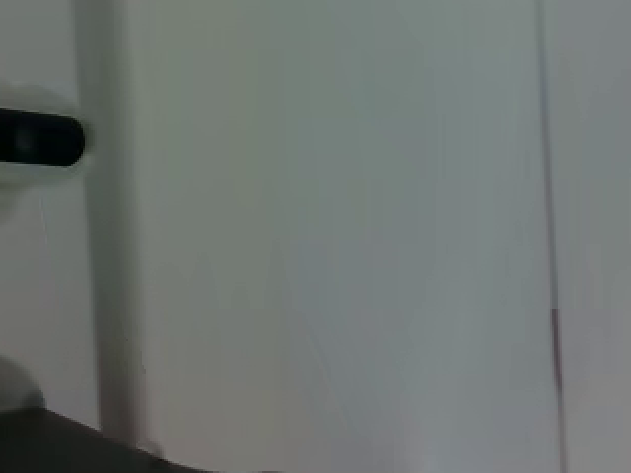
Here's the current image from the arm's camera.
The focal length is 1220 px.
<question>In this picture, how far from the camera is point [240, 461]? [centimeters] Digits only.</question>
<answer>102.9</answer>
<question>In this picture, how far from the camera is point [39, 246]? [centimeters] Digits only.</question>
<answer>115.4</answer>
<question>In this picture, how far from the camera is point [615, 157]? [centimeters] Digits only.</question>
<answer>58.5</answer>
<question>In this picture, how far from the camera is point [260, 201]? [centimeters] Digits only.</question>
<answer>92.3</answer>
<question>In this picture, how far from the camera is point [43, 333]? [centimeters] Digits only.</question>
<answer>116.2</answer>
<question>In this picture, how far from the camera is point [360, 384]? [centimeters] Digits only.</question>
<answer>83.7</answer>
